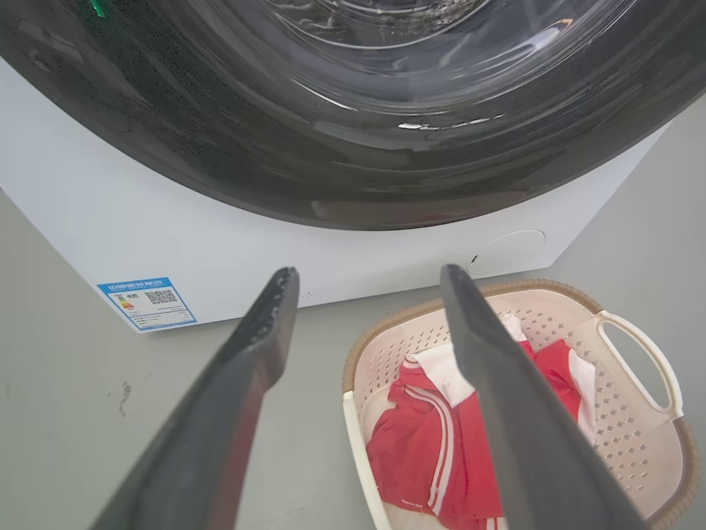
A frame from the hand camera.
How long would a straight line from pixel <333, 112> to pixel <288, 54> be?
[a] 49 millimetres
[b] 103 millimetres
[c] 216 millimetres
[a] 49 millimetres
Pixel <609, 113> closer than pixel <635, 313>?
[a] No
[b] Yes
[b] Yes
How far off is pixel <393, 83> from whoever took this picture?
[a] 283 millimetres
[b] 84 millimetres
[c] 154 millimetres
[a] 283 millimetres
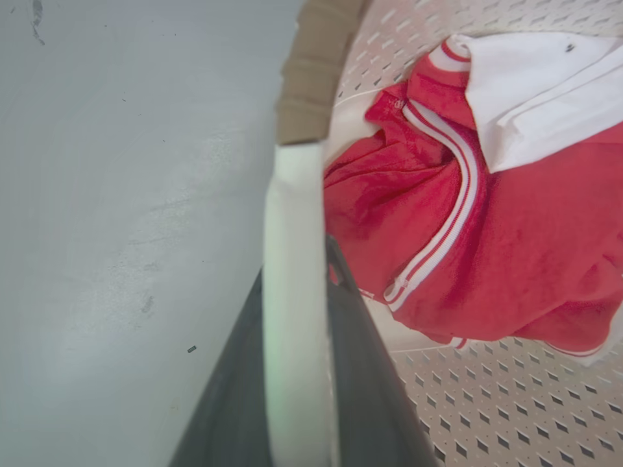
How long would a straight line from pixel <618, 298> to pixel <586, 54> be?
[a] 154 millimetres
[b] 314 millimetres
[a] 154 millimetres
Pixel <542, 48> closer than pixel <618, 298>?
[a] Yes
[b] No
[a] Yes
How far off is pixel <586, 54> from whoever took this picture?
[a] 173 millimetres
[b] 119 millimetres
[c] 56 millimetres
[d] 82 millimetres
[a] 173 millimetres
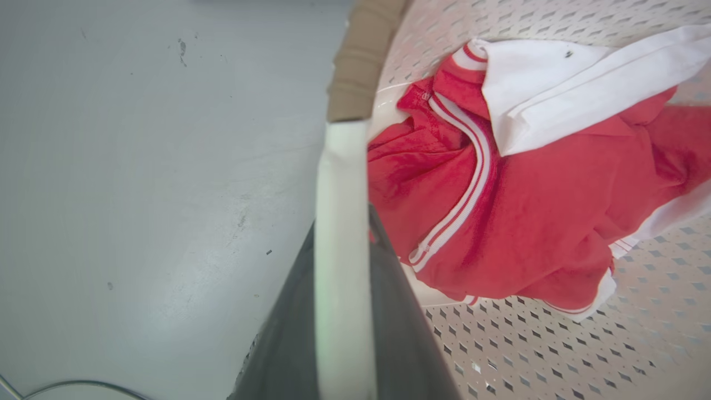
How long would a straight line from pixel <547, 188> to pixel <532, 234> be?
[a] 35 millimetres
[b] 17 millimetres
[a] 35 millimetres
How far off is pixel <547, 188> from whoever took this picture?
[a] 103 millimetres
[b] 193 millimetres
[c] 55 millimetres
[b] 193 millimetres
